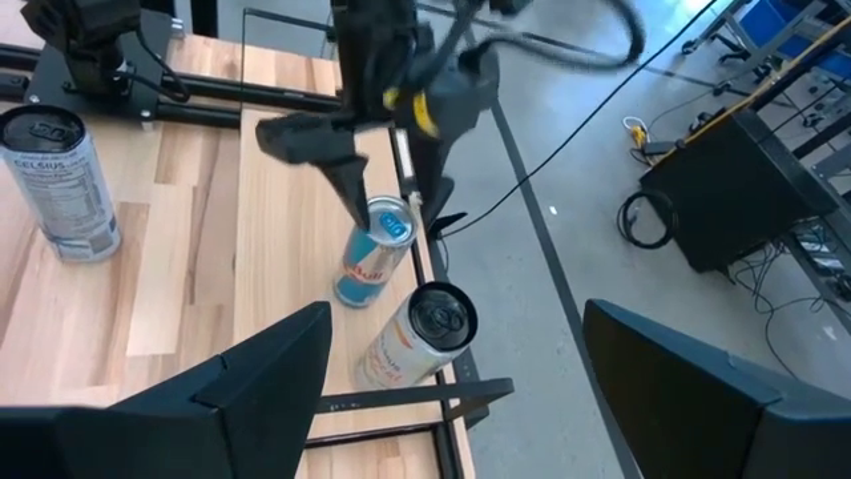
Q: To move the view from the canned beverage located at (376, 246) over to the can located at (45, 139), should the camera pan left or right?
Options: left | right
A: left
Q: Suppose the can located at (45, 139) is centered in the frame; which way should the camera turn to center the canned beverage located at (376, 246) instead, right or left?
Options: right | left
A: right
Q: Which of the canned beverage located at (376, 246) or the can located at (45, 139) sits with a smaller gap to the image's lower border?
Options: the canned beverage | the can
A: the canned beverage
